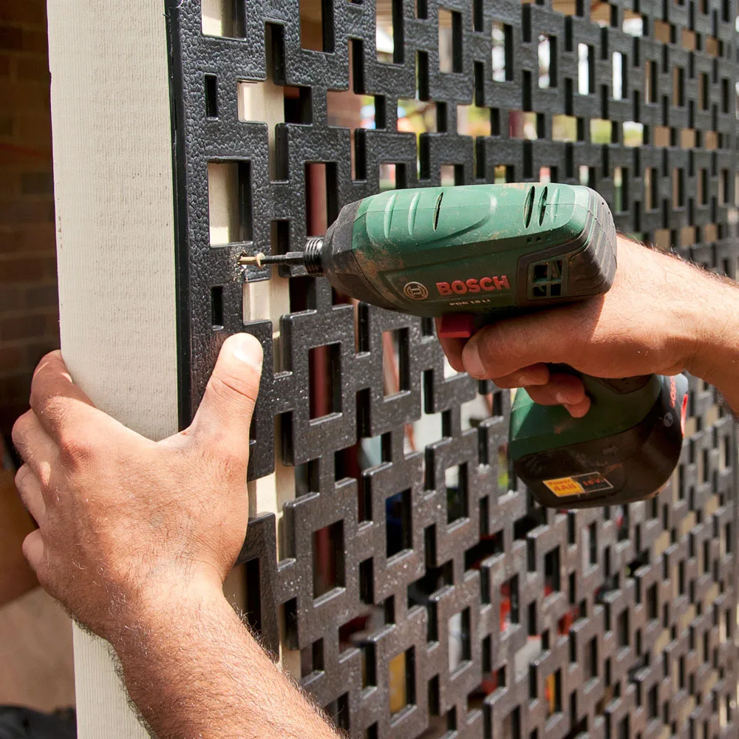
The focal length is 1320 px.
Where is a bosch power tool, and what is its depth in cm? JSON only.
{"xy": [514, 279], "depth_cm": 75.5}
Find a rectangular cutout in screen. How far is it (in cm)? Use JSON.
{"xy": [229, 202], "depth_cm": 83.3}
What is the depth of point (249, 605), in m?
0.86
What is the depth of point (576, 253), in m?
0.73
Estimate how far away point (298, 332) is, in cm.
87.3
